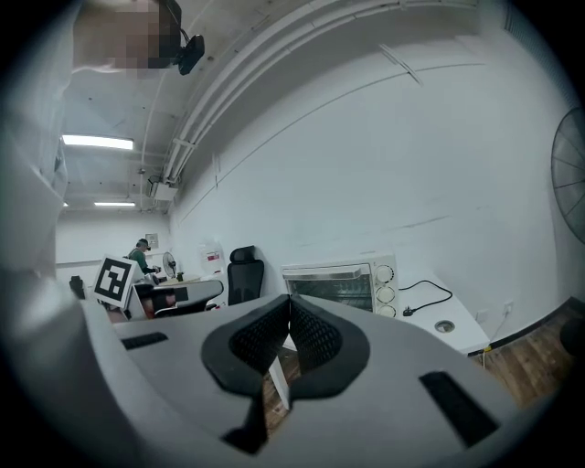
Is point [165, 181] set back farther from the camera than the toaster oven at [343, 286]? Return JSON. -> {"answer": true}
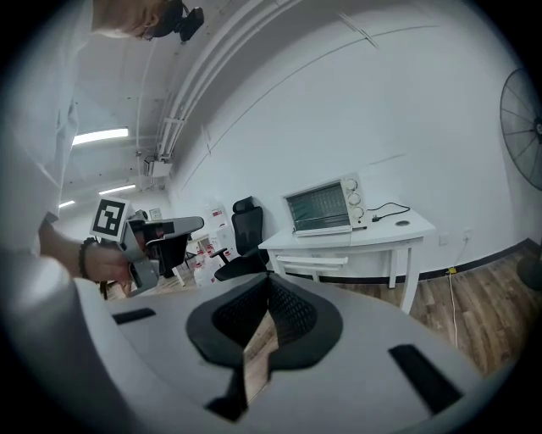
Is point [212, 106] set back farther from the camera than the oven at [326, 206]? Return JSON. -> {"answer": true}
